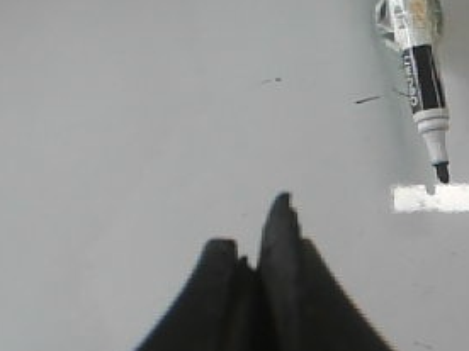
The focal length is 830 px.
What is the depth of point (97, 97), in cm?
38.7
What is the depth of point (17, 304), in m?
0.37
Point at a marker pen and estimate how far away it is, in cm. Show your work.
Location: (413, 29)
Edge pixels: (379, 34), (440, 30)
Apparent size = sqrt((440 - 379)^2 + (34 - 30)^2) = 61 px
Actual size ≈ 2.8 cm
Distance = focal length * actual size / apparent size = 830 * 2.8 / 61 = 38.1 cm
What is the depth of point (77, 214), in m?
0.38
